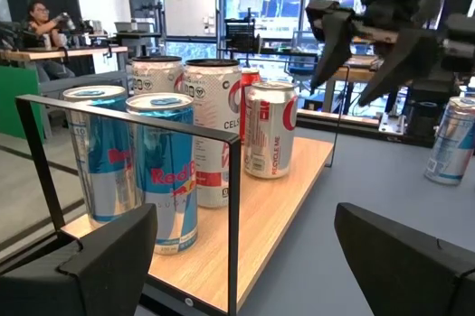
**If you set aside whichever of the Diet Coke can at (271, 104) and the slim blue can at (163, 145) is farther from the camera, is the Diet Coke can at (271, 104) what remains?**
no

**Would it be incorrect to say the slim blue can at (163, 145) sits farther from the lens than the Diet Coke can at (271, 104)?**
yes

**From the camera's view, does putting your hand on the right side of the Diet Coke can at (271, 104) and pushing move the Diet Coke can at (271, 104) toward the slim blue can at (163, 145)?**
yes

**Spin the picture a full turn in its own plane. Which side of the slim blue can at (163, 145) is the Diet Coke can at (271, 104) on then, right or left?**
right

